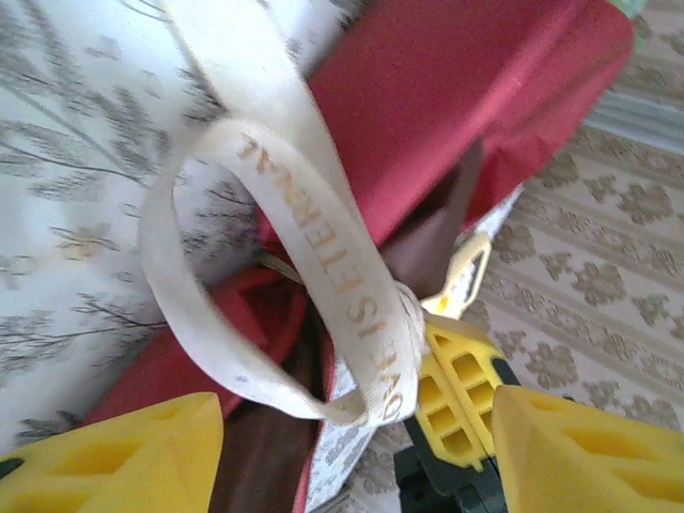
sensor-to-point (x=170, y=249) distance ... 0.11 meters
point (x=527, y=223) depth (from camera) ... 0.67 meters
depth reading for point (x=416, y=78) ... 0.14 meters
